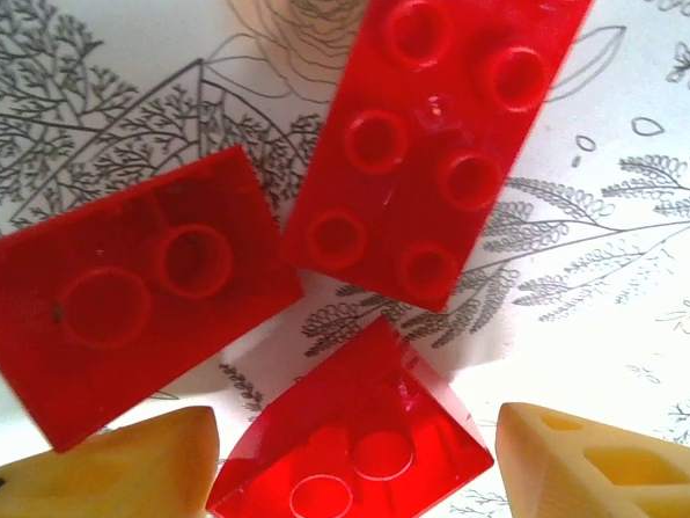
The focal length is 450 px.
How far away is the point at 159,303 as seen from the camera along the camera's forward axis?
76mm

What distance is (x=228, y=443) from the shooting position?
110 millimetres

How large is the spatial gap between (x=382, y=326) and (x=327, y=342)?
0.54 inches

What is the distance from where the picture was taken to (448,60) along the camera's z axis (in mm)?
68

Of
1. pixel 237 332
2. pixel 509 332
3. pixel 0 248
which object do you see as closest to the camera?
pixel 0 248

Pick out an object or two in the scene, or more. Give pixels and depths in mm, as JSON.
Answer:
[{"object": "flat-faced red brick", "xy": [125, 293], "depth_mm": 73}, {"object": "long red brick", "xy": [443, 131], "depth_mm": 71}, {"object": "small red brick", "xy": [351, 444], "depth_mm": 85}]

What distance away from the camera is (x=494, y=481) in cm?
11.9

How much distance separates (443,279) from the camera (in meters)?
0.079

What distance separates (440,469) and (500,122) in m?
0.066

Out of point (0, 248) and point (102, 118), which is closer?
point (0, 248)

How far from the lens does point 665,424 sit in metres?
0.117

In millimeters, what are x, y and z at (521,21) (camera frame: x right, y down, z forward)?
(26, -35, 66)

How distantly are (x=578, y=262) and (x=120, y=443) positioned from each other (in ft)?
0.322

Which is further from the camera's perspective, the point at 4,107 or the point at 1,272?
the point at 4,107

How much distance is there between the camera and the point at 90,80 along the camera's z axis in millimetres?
83

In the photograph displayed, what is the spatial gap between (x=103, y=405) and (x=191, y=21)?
6.7cm

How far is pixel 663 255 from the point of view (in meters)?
0.102

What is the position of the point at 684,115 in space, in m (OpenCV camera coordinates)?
(0.070, -0.030, 0.092)
